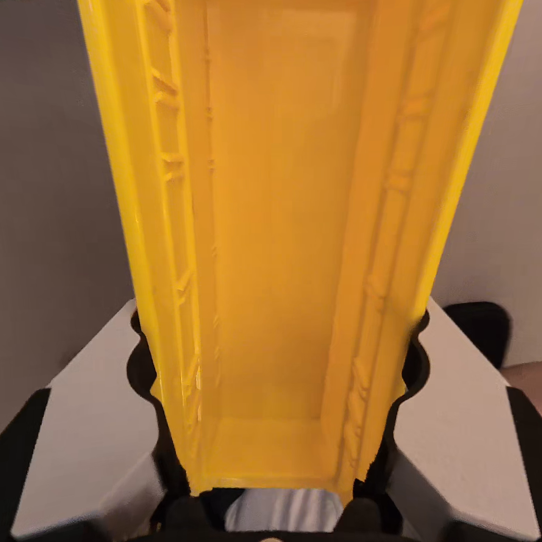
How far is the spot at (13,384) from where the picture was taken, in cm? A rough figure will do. 47 centimeters.
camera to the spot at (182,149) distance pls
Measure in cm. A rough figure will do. 15 centimeters.
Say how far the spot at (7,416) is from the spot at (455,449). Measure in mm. 615 millimeters.
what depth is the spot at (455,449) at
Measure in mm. 63 millimeters.
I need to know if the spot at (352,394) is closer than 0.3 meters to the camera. Yes.
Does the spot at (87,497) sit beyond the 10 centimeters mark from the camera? No.
